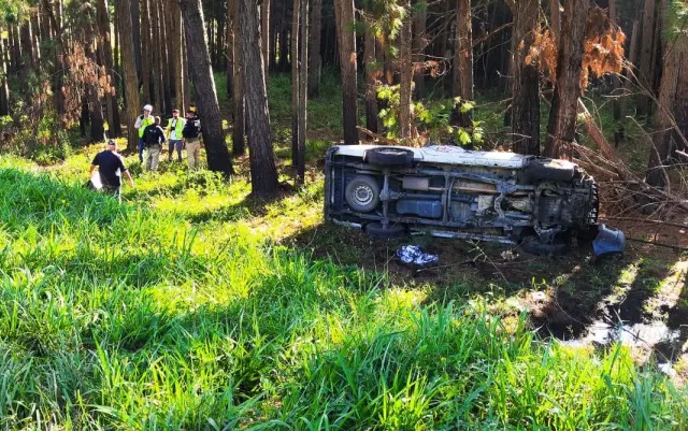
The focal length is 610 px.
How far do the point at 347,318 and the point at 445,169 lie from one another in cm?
534

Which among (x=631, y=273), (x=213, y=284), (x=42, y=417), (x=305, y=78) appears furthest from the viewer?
(x=305, y=78)

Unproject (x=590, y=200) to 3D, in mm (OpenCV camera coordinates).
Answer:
(3747, -229, 9211)

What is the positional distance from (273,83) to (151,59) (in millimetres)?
9324

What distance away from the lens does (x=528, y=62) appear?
12062mm

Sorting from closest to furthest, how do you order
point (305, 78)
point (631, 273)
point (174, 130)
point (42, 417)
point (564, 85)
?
point (42, 417) → point (631, 273) → point (564, 85) → point (305, 78) → point (174, 130)

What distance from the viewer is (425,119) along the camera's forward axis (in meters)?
14.0

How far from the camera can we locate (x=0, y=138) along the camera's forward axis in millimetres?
18438

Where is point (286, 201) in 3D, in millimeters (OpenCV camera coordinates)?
(-1160, -282, 12227)

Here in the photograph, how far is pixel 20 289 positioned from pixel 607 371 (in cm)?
427

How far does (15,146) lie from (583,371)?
1876 cm

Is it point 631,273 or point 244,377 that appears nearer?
point 244,377

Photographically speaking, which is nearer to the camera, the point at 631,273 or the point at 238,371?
the point at 238,371

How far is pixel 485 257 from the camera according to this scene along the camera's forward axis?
920 centimetres

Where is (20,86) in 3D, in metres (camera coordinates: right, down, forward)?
(-11.37, -4.54, 21.34)

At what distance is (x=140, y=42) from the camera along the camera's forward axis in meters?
28.7

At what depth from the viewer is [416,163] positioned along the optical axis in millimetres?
9852

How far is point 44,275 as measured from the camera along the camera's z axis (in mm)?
5172

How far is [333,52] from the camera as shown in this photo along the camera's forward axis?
41.4m

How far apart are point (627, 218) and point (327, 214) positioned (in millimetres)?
4960

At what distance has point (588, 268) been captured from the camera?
9.07 metres

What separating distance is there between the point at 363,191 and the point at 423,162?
1141 millimetres

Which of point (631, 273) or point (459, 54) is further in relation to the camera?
point (459, 54)
